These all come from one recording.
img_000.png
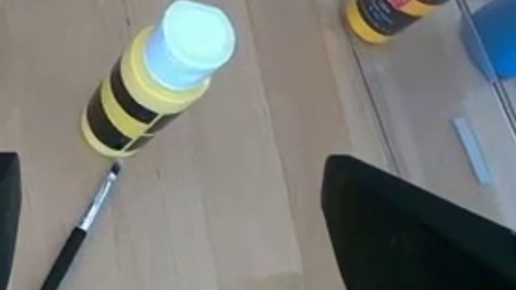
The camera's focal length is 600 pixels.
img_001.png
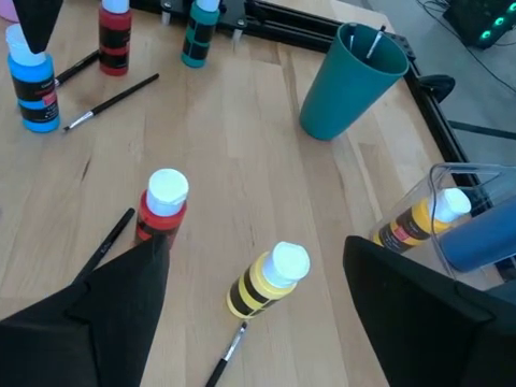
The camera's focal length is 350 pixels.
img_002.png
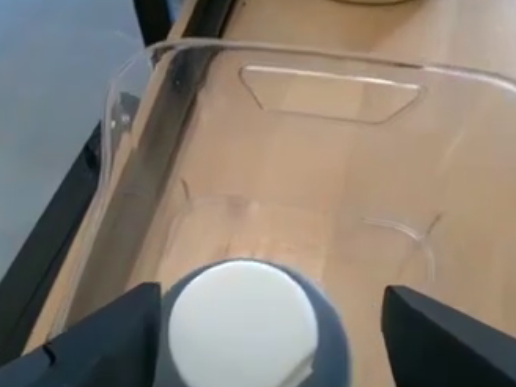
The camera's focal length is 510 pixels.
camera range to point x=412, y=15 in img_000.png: 35 cm
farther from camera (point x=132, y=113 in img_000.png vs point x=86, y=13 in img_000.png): Point x=86, y=13 in img_000.png
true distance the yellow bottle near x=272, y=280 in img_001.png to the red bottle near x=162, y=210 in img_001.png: 9 cm
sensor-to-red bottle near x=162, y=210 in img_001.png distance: 23 cm
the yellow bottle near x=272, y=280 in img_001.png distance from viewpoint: 24 cm
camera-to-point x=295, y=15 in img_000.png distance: 36 cm
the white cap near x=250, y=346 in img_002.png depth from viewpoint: 9 cm
